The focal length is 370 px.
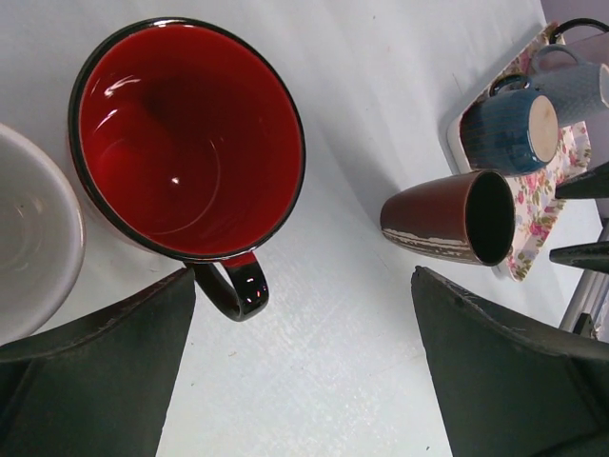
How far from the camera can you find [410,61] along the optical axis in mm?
335

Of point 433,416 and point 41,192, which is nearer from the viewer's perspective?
point 41,192

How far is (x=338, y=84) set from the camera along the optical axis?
285 mm

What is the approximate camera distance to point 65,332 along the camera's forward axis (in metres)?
0.084

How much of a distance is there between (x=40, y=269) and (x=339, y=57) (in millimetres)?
249

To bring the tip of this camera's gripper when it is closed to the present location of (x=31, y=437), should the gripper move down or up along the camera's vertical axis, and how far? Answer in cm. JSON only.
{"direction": "down", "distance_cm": 1.9}

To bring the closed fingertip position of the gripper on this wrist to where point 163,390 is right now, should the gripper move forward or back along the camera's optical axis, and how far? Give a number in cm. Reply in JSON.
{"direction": "back", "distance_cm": 3.4}

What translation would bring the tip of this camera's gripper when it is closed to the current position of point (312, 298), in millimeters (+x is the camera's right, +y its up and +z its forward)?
(5, -32, 124)

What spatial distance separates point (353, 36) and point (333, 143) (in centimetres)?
9.0

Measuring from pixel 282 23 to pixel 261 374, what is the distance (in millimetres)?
240

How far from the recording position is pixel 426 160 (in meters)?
0.349

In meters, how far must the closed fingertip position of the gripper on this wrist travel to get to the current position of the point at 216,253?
0.036

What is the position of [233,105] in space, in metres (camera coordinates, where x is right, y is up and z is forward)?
(-0.036, 0.062, 0.181)

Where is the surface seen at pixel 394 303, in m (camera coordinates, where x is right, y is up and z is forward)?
(0.076, -0.063, 0.325)

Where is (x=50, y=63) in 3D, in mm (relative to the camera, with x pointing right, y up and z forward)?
(-125, 82, 179)

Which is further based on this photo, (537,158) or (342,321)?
(537,158)

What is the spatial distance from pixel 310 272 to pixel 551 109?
288 mm

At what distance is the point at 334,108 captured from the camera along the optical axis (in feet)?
0.930

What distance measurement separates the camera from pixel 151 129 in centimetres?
20.0

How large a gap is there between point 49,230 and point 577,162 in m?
0.653

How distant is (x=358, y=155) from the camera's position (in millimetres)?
298

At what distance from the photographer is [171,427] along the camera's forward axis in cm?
21.4

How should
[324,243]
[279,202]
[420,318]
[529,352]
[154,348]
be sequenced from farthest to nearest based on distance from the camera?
[324,243]
[279,202]
[420,318]
[154,348]
[529,352]

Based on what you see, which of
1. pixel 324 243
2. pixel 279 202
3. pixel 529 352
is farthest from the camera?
pixel 324 243

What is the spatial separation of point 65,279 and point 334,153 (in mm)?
209

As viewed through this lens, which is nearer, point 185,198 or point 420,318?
point 420,318

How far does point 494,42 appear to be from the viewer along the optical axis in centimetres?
41.8
